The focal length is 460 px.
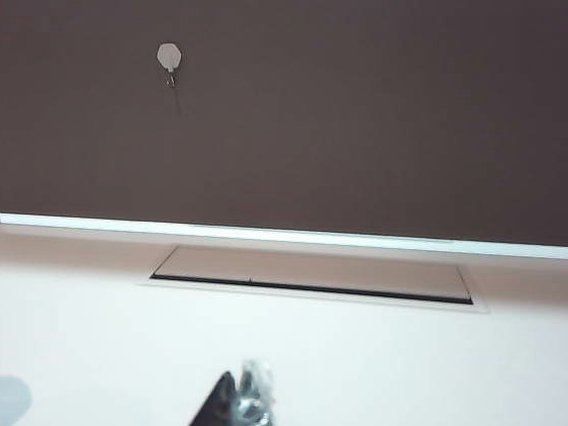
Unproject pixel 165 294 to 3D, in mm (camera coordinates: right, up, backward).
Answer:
(-132, -91, -512)

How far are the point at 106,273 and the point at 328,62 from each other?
0.37 m

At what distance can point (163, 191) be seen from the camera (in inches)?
25.31

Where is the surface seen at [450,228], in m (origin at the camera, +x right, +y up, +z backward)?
(0.217, -0.020, -0.603)

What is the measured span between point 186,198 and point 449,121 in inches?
14.11

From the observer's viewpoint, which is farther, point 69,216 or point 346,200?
point 69,216

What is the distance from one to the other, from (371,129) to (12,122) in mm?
489

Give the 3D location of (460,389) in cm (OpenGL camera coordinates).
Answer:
(14.2, -14.1, -37.6)

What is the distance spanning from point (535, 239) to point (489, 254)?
0.06m

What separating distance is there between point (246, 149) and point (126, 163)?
0.561 feet

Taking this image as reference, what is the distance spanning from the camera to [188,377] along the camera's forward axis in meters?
0.39

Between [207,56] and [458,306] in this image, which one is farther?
[207,56]

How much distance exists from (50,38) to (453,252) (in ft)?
1.95

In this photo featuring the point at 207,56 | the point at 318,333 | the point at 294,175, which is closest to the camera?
the point at 318,333

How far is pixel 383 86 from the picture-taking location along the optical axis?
1.802ft

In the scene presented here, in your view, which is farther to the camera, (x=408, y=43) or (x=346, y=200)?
(x=346, y=200)

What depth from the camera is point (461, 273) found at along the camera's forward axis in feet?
1.84

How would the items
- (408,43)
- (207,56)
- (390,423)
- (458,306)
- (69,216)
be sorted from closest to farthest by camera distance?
(390,423), (458,306), (408,43), (207,56), (69,216)

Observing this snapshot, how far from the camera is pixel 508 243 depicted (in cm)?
60.0

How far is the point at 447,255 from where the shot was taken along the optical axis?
60.9 cm

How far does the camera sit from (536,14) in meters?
0.50

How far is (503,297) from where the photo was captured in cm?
50.9

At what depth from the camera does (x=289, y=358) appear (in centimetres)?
41.0
